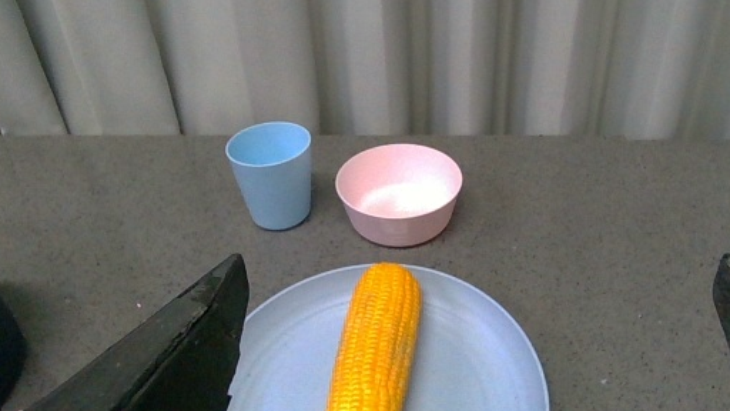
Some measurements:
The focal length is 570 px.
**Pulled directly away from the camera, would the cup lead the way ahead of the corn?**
yes

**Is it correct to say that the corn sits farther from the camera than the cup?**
no

